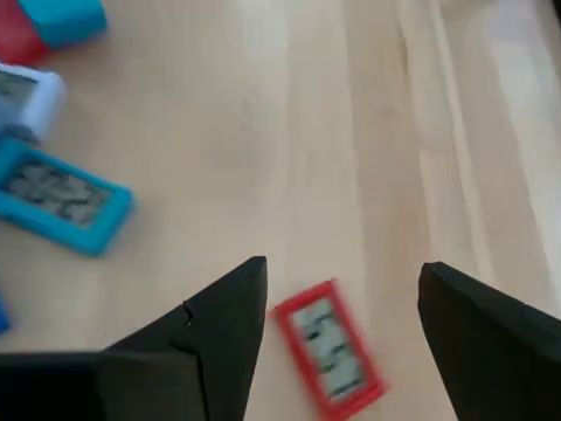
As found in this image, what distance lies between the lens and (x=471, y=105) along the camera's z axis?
291 millimetres

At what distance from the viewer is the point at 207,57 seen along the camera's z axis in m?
0.251

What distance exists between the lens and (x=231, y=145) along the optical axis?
232mm

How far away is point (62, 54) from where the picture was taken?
229mm

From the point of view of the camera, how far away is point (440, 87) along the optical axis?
29.1cm

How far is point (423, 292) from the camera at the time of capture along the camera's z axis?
0.097 metres

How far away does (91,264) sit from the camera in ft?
0.629

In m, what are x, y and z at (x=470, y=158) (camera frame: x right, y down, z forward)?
(0.141, -0.039, 0.271)

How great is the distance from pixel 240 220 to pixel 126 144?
7.6cm

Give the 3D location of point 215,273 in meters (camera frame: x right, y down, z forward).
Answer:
(-0.034, 0.033, 0.203)

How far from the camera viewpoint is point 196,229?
20.9 cm

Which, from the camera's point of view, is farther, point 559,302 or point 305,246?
point 559,302

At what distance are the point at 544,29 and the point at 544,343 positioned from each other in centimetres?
41.8

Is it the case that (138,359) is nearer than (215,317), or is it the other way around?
(138,359)

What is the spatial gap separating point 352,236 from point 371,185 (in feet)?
0.128

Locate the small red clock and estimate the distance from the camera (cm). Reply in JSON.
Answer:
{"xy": [326, 350], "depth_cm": 18.9}

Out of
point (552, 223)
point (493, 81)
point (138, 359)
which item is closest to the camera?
point (138, 359)

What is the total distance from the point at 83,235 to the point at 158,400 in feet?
0.508
